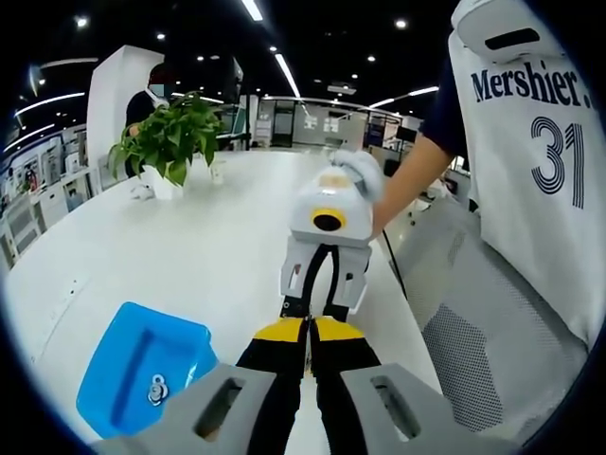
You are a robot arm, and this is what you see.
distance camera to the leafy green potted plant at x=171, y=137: 37.9 centimeters
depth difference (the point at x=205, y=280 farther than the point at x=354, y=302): 10.3 centimeters
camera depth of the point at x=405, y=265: 32.5 centimeters
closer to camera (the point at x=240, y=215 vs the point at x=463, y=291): the point at x=463, y=291
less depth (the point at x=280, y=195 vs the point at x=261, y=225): the point at x=261, y=225
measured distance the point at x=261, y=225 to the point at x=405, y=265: 31.5 centimeters
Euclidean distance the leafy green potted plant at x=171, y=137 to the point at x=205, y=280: 37.2 centimeters
